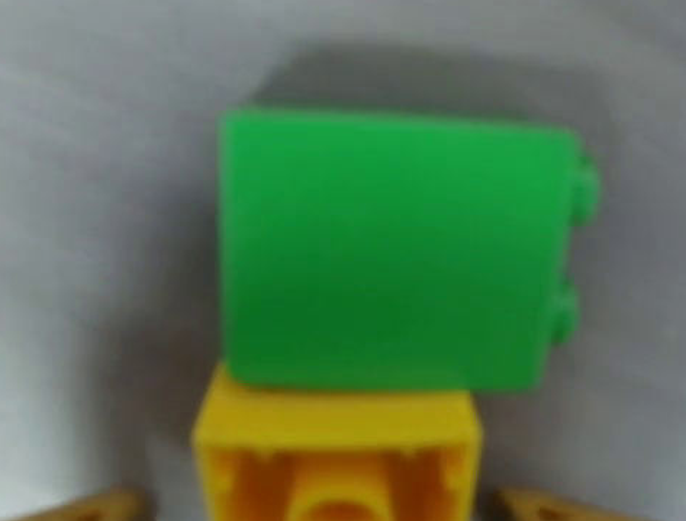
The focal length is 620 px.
Query: How much distance separates the camera from the green brick at [395, 254]? In mm, please.
Result: 64 mm
Query: What's the distance to the upside-down yellow brick at [337, 514] from the camera position? In mm, please.
Result: 75 mm
Query: Need depth of the spot at pixel [215, 31] from the camera. In mm, please.
Result: 71 mm
